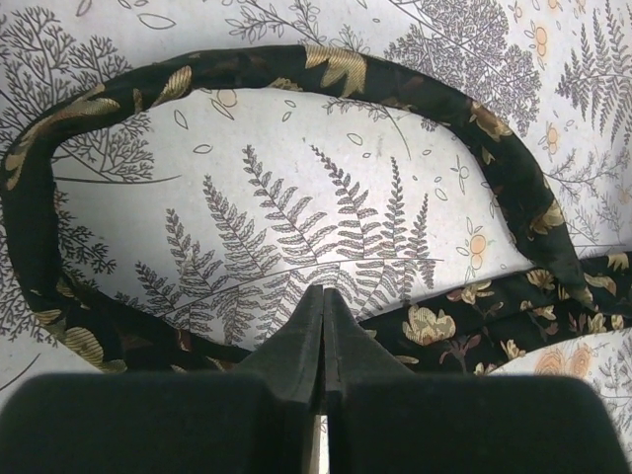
Input: Say which is more distant from the camera: the surface at 489,288 or the surface at 136,213.
Output: The surface at 489,288
Input: What's the range from the camera to the surface at 469,319?
Output: 8.9 inches
Input: What's the camera depth reading for the surface at 154,318?
Output: 5.9 inches
Input: Depth of the surface at 14,78 from the viewer?
Output: 4.9 inches
